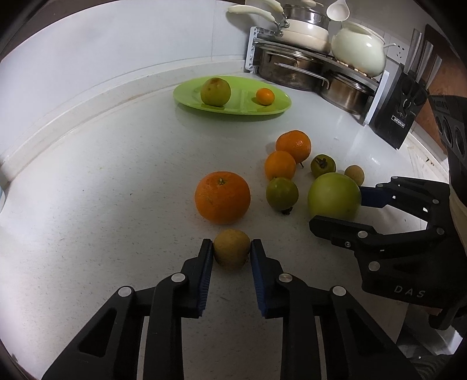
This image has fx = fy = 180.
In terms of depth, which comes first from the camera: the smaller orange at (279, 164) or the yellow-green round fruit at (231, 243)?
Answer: The yellow-green round fruit
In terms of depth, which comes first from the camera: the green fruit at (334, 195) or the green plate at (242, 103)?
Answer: The green fruit
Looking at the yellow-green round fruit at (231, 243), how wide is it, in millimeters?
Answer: 22mm
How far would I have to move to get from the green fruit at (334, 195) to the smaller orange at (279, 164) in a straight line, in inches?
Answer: 2.3in
